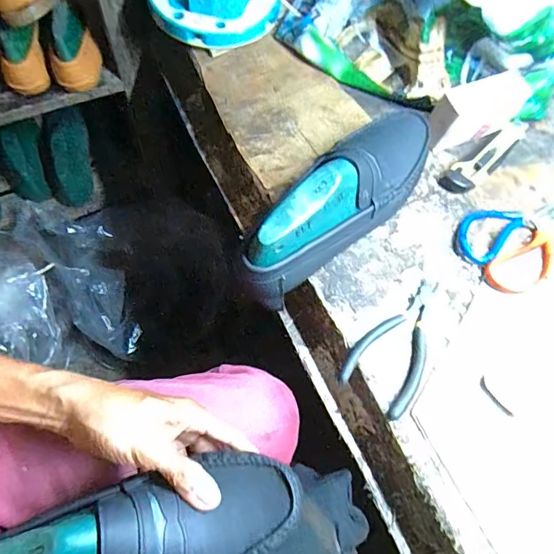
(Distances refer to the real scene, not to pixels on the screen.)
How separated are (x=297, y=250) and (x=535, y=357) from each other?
0.872ft

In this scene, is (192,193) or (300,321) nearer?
(300,321)

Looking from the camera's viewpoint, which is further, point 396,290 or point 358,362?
point 396,290

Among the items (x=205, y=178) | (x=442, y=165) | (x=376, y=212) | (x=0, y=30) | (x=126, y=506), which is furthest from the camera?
(x=205, y=178)

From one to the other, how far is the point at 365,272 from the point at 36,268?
59.1 cm

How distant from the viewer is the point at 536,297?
452 millimetres

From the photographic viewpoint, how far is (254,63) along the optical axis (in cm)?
57.2

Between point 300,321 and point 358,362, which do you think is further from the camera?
point 300,321

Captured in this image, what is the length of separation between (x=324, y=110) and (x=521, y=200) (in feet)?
0.87

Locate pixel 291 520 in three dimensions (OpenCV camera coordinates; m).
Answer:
(0.011, 0.189, 0.323)

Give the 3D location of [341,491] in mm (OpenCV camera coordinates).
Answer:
(62, 207, 405)

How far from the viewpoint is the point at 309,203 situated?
0.38m

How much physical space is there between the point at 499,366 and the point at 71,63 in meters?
0.73

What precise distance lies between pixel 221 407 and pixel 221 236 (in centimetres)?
66.8

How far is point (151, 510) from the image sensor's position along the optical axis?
1.044 feet

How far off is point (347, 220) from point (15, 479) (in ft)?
1.29

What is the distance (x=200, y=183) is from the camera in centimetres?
99.2

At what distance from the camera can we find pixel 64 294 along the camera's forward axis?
0.80 metres

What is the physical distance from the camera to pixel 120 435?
1.061 feet

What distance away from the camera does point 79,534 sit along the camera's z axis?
29.7cm

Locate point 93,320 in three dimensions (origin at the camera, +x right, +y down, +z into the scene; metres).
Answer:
(-0.370, 0.088, 0.842)

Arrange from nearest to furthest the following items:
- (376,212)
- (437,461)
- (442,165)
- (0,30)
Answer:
1. (437,461)
2. (376,212)
3. (442,165)
4. (0,30)

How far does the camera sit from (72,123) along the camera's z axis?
0.87m
